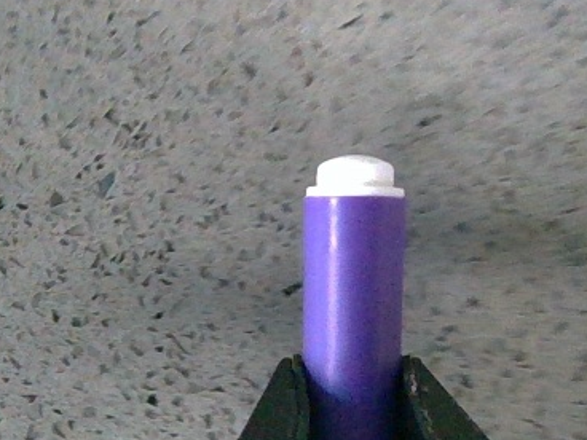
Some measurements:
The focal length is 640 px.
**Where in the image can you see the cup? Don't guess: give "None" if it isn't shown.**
None

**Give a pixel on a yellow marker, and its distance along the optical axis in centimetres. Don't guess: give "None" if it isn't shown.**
None

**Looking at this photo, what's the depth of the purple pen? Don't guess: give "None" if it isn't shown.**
around 9.0 cm

